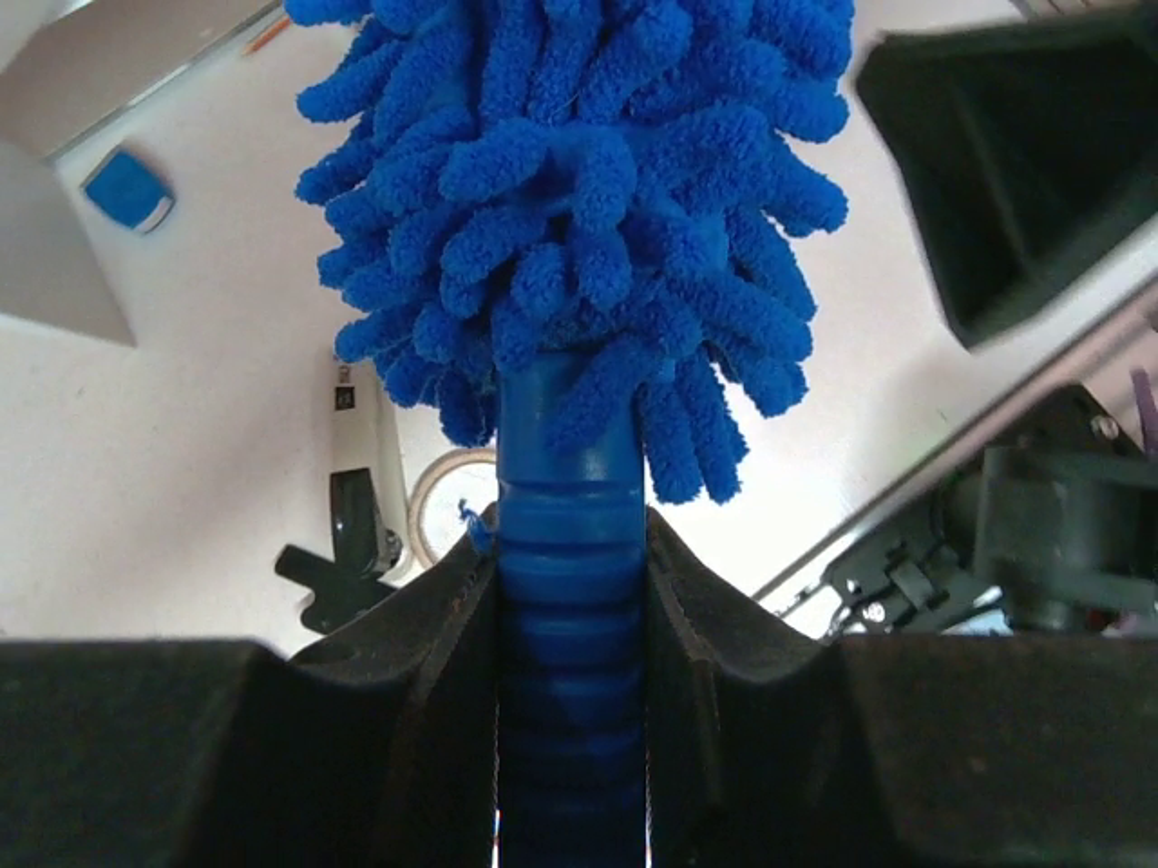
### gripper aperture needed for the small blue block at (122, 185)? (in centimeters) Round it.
Just about 5 cm.

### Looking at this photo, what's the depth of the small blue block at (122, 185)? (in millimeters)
479 mm or so.

